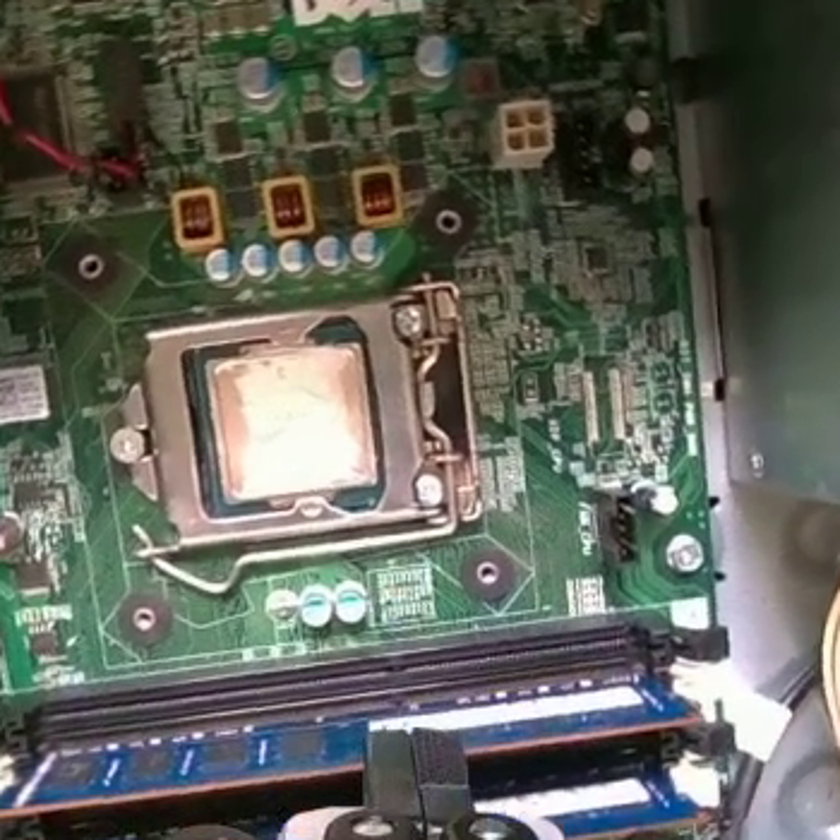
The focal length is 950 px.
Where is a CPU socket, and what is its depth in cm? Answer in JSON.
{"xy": [289, 435], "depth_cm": 19.7}
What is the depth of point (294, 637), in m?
0.208
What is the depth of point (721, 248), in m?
0.204
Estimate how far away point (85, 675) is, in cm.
20.7
